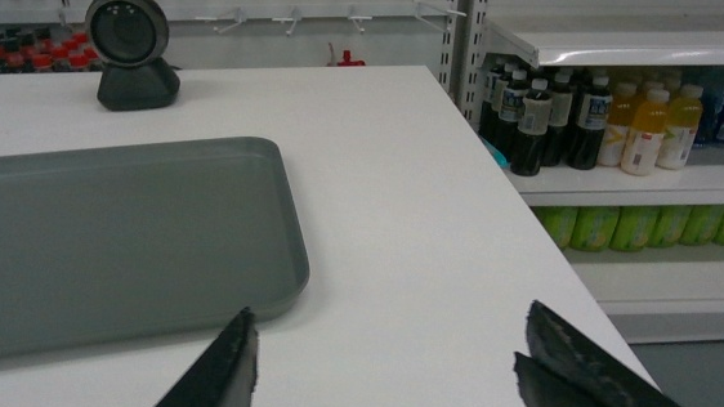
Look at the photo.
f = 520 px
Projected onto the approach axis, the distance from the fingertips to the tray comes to 250 mm.
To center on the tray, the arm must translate left.
